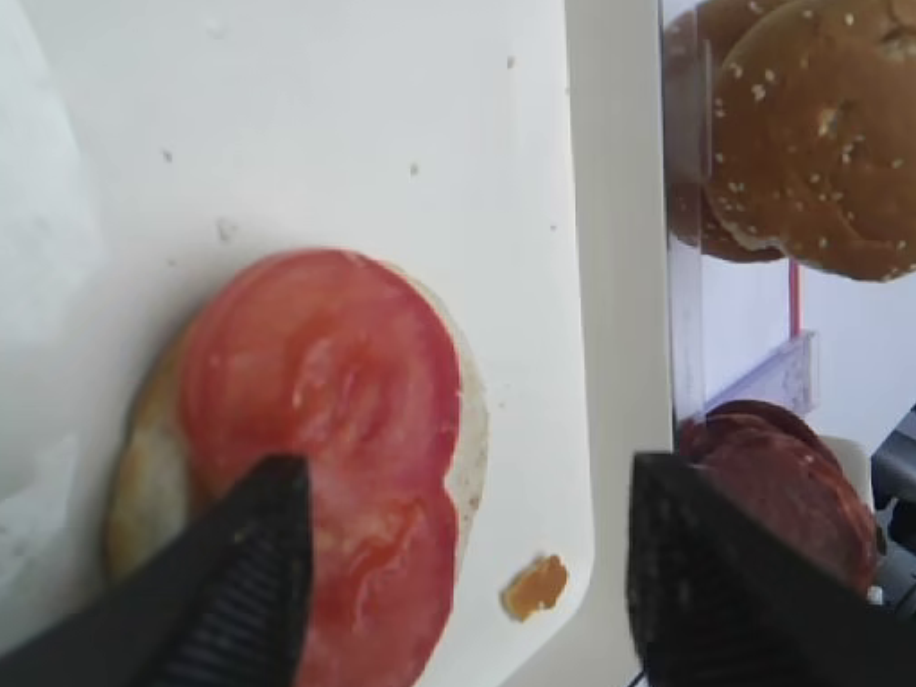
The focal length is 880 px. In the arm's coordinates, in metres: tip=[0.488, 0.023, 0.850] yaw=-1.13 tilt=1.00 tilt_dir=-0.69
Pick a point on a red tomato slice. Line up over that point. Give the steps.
Red tomato slice: at (318, 356)
Where the gripper would land: (185, 470)
Error right in the picture ≈ 0.007 m
Error up in the picture ≈ 0.020 m
Picture right, in the arm's axes = (cos(yaw), sin(yaw)) = (cos(-1.13), sin(-1.13)) = (0.427, -0.904)
Picture up, in the arm's axes = (-sin(yaw), cos(yaw)) = (0.904, 0.427)
Move = error right × picture right + error up × picture up = 0.007 × (0.427, -0.904) + 0.020 × (0.904, 0.427) = (0.021, 0.002) m
New position = tip + move = (0.488, 0.023) + (0.021, 0.002) = (0.509, 0.025) m
Length of the move = √(0.021² + 0.002²) = 0.021 m
Lined up before the move (within 0.02 m)? 0.021 ≥ 0.02, so no
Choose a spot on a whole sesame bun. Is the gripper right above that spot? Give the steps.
Whole sesame bun: at (864, 135)
Where the gripper would land: (185, 470)
Error right in the picture ≈ 0.151 m
Error up in the picture ≈ 0.072 m
Picture right, in the arm's axes = (cos(yaw), sin(yaw)) = (cos(-1.13), sin(-1.13)) = (0.427, -0.904)
Picture up, in the arm's axes = (-sin(yaw), cos(yaw)) = (0.904, 0.427)
Move = error right × picture right + error up × picture up = 0.151 × (0.427, -0.904) + 0.072 × (0.904, 0.427) = (0.130, -0.106) m
New position = tip + move = (0.488, 0.023) + (0.130, -0.106) = (0.618, -0.083) m
Length of the move = √(0.130² + (-0.106)²) = 0.168 m
Lined up (within 0.02 m)? 0.168 ≥ 0.02, so no
